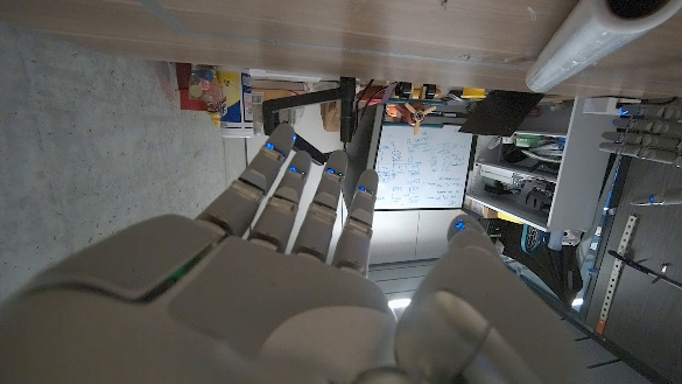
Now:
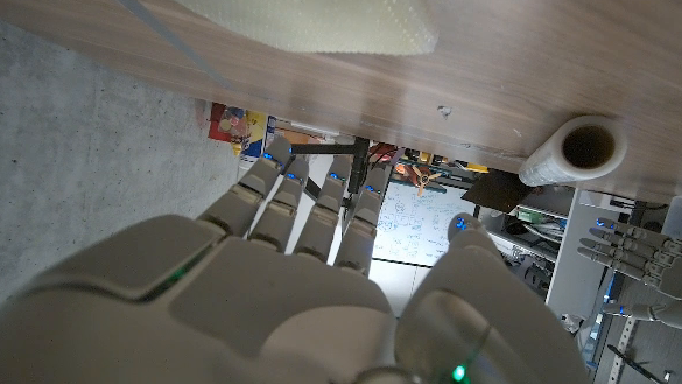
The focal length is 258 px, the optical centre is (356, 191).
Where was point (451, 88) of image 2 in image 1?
out of view
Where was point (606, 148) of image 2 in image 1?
out of view
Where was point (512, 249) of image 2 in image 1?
[511, 177]
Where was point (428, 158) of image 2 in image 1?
[420, 93]
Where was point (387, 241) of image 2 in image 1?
[387, 191]
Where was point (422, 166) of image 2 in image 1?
[415, 102]
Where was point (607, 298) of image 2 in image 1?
[607, 209]
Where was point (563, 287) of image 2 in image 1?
[564, 205]
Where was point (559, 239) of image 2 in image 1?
[558, 159]
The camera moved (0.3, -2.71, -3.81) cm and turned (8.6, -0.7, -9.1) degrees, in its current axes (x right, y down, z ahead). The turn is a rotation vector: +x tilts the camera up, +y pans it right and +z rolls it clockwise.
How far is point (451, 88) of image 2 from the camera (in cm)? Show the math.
In image 1: out of view, so can't triangulate
Estimated depth ≈ 20.6 cm
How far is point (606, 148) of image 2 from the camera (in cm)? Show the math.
In image 1: out of view, so can't triangulate
Estimated depth ≈ 20.3 cm
